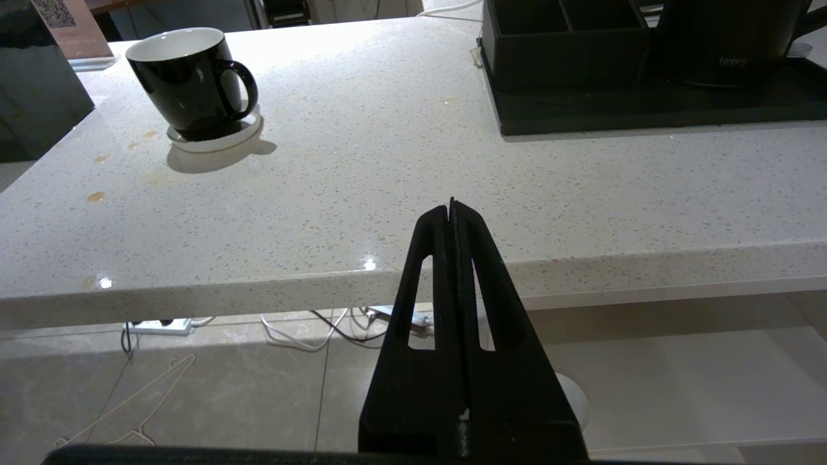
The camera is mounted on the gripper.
<question>What depth does the camera see the cup at (188, 80) at? No need to be exact. Don't use digits.</question>
<answer>Thirty-eight centimetres</answer>
<question>20 centimetres wide hole, the cup at (188, 80) pass or not
True or false?</question>
<answer>True</answer>
<question>What's the camera's distance to the kettle at (723, 41)? No need to be exact. Don't use digits.</question>
<answer>Forty-three centimetres</answer>
